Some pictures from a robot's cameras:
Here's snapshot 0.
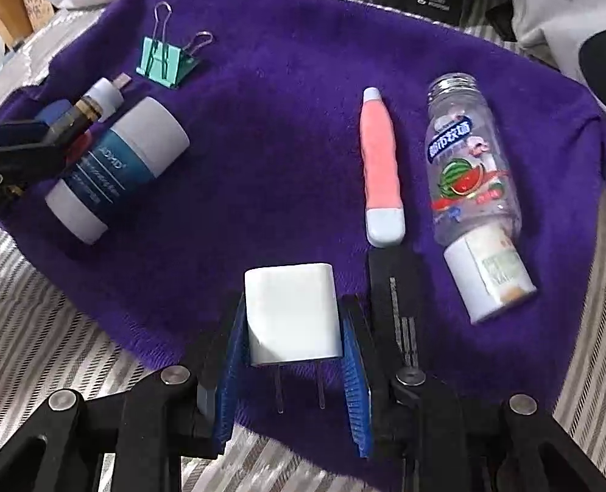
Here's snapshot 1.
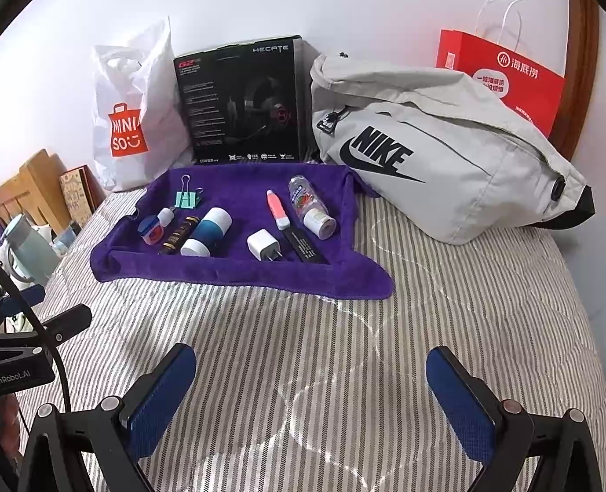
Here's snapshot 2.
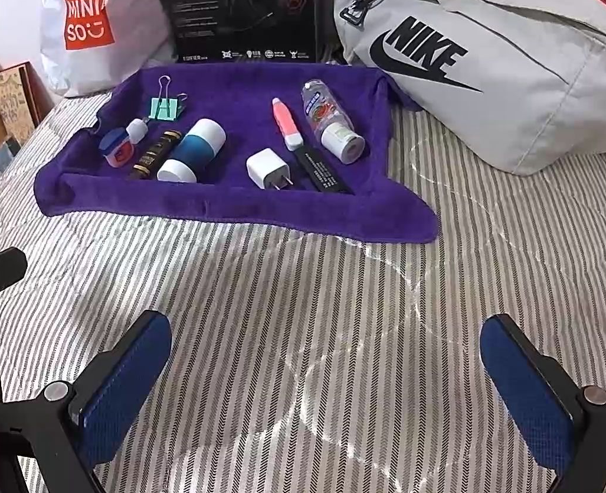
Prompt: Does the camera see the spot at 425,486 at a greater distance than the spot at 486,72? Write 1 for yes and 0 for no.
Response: 0

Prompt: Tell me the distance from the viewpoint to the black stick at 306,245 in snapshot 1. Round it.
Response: Its depth is about 32 centimetres.

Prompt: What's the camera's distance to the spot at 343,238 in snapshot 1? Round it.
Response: Maybe 30 centimetres.

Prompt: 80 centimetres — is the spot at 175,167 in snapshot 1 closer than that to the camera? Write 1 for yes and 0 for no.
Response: 1

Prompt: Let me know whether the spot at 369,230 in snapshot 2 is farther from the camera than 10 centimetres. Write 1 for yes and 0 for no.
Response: 1

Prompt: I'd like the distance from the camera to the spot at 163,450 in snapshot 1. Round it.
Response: Looks like 17 centimetres.

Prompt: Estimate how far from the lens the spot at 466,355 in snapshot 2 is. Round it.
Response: Maybe 23 centimetres.

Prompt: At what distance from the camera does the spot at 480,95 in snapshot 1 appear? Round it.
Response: The camera is 25 centimetres from the spot at 480,95 in snapshot 1.

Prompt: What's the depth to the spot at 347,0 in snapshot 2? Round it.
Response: The depth is 37 centimetres.

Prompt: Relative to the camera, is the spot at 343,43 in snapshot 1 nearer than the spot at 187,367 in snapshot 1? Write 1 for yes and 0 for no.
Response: 0

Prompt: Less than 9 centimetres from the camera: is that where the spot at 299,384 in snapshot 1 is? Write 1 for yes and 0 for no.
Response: 0

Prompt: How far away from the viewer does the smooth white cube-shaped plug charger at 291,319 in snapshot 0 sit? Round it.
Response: Roughly 11 centimetres from the viewpoint.

